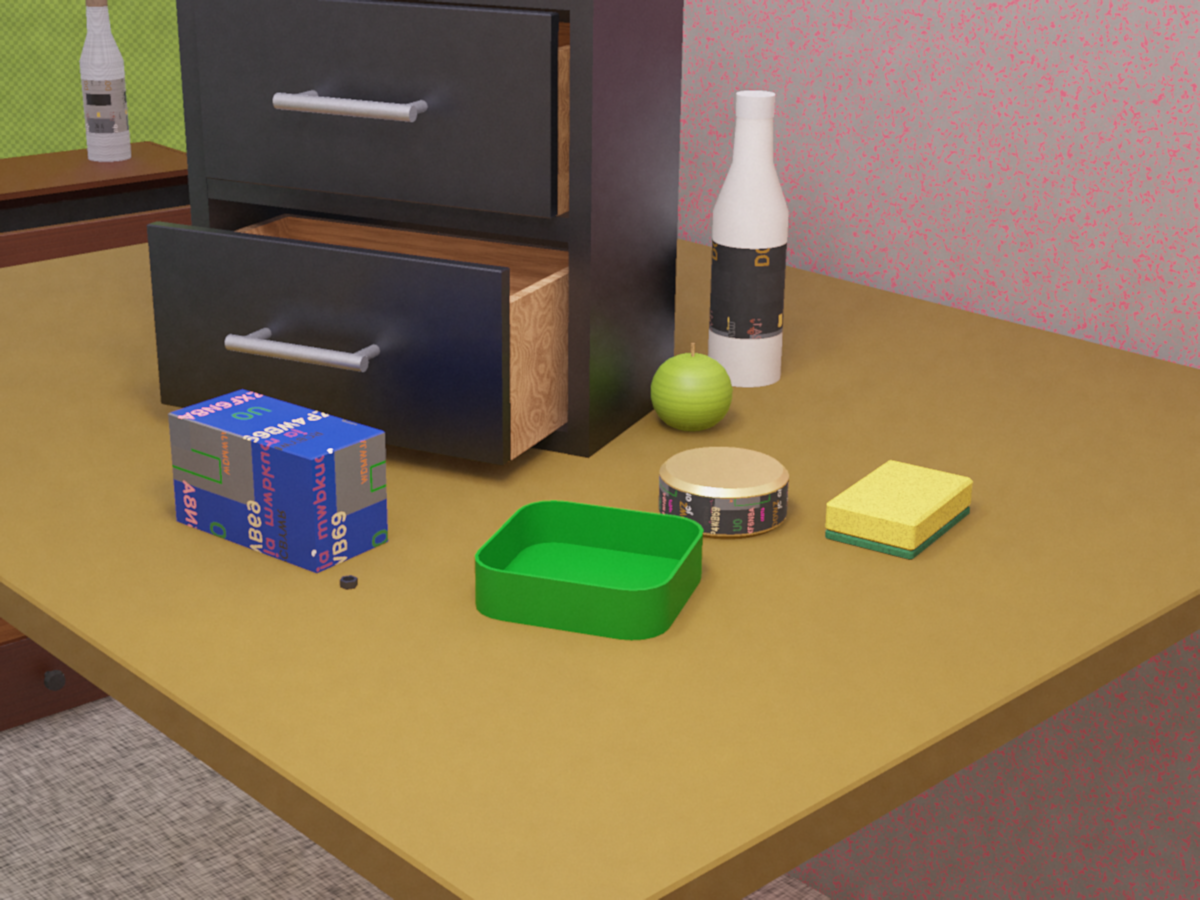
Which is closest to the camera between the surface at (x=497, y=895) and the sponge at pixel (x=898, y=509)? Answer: The surface at (x=497, y=895) is nearer the lens.
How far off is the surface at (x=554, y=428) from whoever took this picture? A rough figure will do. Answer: 4 feet, roughly.
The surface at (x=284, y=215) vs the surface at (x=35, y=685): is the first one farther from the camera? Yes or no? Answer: No
